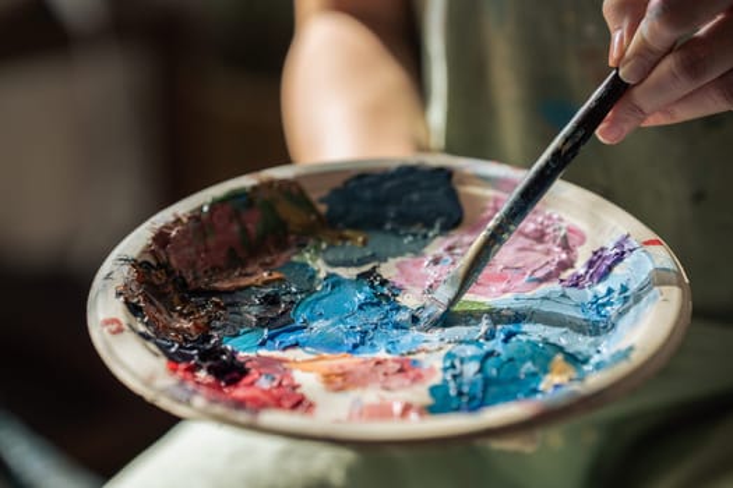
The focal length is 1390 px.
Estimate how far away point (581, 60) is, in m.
0.714
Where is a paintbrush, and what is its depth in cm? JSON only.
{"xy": [524, 198], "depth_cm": 59.3}
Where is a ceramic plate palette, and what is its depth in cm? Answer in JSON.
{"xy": [356, 297], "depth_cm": 60.8}
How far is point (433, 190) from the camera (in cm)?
67.4
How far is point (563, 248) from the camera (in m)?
0.629
